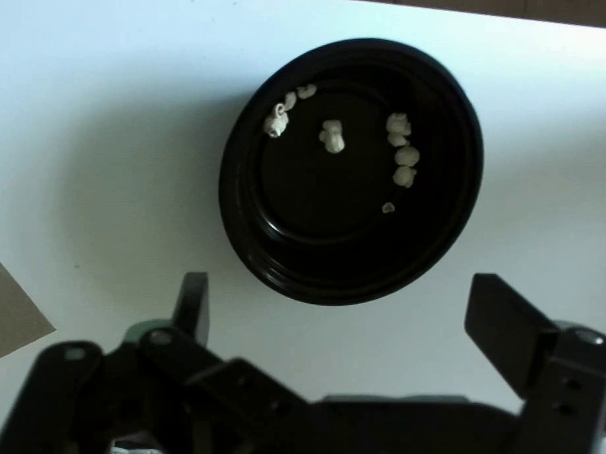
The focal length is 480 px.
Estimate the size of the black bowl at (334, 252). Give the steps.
Real span ≈ 17.5 cm
Opposite edges: (239, 255), (461, 89)
Span in the image = √((461 - 239)² + (255 - 89)²) = 277 px
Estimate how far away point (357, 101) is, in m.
0.34
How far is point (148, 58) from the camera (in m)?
0.32
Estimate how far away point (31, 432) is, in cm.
8.4
